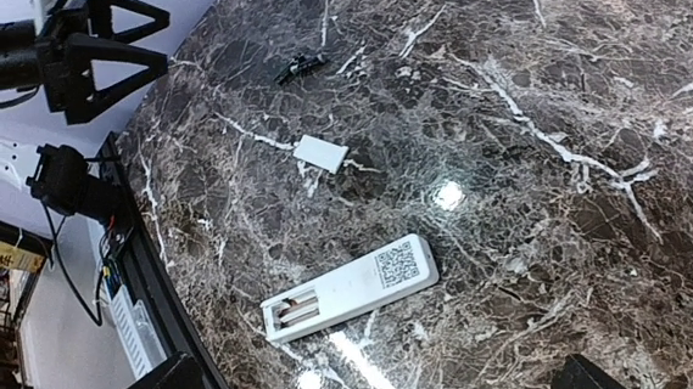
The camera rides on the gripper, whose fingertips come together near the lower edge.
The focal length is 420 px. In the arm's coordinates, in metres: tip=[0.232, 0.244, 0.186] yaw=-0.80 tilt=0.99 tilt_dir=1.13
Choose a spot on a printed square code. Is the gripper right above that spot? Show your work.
Printed square code: at (396, 263)
Going straight down, the gripper lands at: (513, 364)
Offset right in the image: about -0.071 m
Offset up in the image: about 0.073 m
Image right, in the arm's axes = (cos(yaw), sin(yaw)) = (cos(-0.80), sin(-0.80)) = (0.697, -0.717)
Image up, in the arm's axes = (-sin(yaw), cos(yaw)) = (0.717, 0.697)
Move = offset right * image right + offset up * image up = -0.071 * (0.697, -0.717) + 0.073 * (0.717, 0.697) = (0.003, 0.102) m
Goal = tip + move = (0.232, 0.244) + (0.003, 0.102) = (0.235, 0.346) m
Distance to move = sqrt(0.003^2 + 0.102^2) = 0.102 m
Lined up (within 0.02 m)? 0.102 >= 0.02, so no
